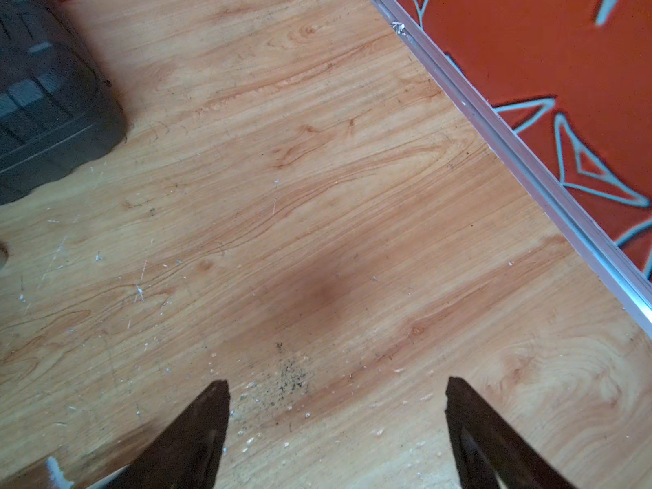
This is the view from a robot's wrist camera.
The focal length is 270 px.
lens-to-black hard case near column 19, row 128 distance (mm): 187
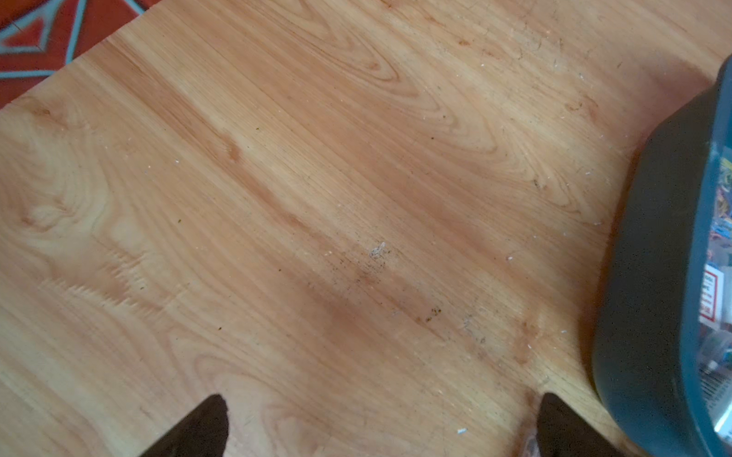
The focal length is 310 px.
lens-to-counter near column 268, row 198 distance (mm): 194
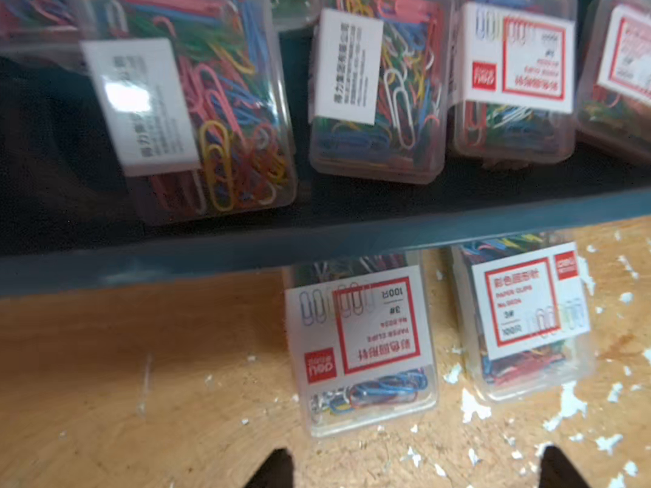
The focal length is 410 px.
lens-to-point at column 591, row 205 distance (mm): 103
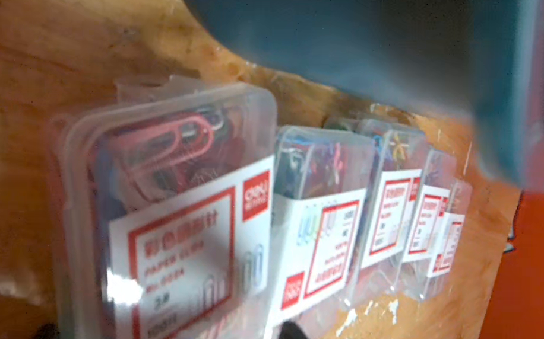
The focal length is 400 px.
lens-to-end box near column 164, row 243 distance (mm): 82
